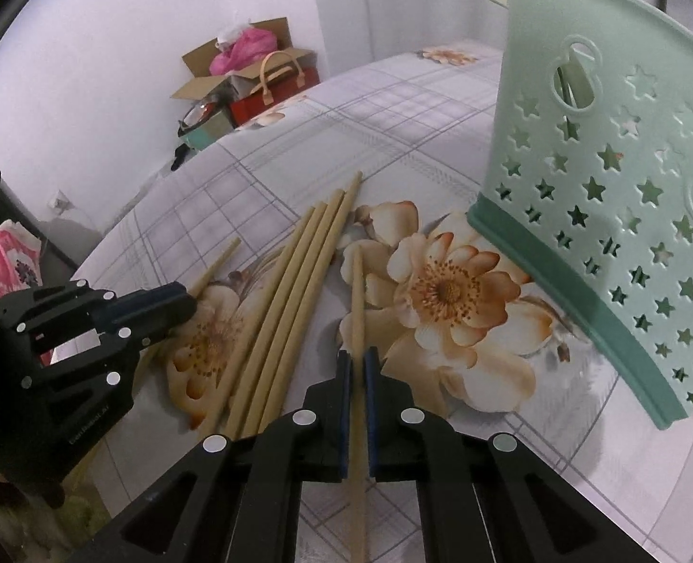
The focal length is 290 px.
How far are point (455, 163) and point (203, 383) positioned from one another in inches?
8.18

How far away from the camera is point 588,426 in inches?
3.58

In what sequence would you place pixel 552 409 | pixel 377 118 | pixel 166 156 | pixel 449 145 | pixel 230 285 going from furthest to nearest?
pixel 166 156 → pixel 377 118 → pixel 449 145 → pixel 230 285 → pixel 552 409

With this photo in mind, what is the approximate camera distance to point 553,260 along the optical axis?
11.5 cm

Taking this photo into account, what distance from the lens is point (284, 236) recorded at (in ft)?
0.567

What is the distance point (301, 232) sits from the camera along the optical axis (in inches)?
6.74

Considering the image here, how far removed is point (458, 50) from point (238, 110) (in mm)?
833

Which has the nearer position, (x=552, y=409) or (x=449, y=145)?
(x=552, y=409)

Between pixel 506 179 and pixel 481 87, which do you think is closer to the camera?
pixel 506 179

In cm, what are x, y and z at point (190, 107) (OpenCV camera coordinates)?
(-76.2, -83.3, 108.5)

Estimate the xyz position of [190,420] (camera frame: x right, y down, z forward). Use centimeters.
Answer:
(-8.4, 7.3, 12.7)

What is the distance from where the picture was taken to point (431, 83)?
249 mm

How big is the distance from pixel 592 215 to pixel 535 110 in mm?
46

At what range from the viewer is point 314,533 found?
0.306ft

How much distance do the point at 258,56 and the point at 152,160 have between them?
75.3 cm

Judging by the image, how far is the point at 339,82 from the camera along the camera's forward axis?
272mm

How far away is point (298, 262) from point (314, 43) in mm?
1091

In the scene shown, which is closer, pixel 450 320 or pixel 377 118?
pixel 450 320

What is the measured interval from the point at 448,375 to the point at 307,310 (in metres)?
0.074

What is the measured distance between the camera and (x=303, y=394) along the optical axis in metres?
0.128

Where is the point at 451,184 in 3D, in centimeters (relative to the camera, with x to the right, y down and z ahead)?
(6.7, -6.3, 17.2)

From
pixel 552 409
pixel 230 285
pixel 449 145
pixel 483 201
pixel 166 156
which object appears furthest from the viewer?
pixel 166 156

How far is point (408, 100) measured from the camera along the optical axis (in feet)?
0.764
